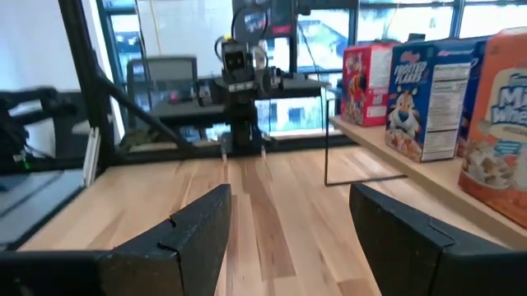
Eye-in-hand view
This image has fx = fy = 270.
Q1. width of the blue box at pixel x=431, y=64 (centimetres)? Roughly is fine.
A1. 8 centimetres.

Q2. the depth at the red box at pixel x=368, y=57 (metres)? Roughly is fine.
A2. 0.40 metres.

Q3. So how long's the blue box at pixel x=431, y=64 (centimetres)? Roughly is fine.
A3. 12 centimetres.

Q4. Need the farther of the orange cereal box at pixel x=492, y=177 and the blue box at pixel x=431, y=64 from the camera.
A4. The blue box.

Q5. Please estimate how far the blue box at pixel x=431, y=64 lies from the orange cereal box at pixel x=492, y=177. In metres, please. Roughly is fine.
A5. 0.12 metres.

